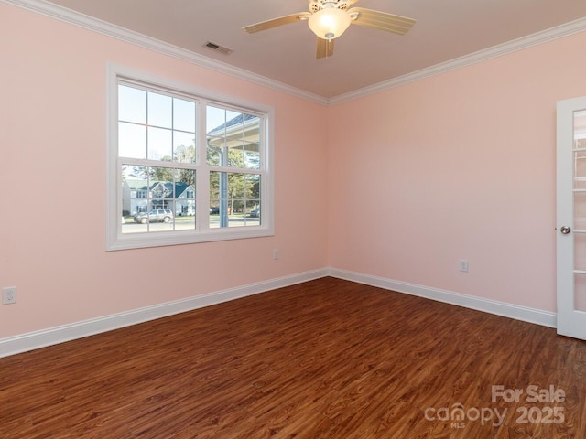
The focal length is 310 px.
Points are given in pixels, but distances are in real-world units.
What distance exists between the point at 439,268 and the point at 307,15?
10.0 feet

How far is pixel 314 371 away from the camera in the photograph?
2203 mm

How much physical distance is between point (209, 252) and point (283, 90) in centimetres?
242

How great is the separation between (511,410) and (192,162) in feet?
11.4

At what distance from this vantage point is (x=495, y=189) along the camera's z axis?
3.30 metres

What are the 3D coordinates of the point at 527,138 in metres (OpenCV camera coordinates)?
(2.31, -0.80, 3.09)

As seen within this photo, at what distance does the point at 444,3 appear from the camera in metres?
2.51

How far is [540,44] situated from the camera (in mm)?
2977

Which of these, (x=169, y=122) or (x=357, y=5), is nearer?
(x=357, y=5)

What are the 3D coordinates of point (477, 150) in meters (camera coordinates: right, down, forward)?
(2.01, -0.75, 3.42)

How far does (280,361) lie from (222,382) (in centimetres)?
46

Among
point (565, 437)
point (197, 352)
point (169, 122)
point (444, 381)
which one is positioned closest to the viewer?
point (565, 437)

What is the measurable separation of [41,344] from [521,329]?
13.7 ft

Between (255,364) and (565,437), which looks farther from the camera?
(255,364)

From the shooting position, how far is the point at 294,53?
3.36 m

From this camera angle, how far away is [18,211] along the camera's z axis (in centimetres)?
248

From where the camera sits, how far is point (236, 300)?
380cm

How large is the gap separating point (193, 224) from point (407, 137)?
2.87 m

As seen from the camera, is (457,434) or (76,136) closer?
(457,434)

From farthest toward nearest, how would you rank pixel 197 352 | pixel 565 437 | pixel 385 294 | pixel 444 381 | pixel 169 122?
1. pixel 385 294
2. pixel 169 122
3. pixel 197 352
4. pixel 444 381
5. pixel 565 437

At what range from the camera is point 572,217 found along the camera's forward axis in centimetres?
272

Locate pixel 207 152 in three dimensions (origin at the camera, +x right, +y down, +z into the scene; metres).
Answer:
(-1.01, -0.79, 3.68)

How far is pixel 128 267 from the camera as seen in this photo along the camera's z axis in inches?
120
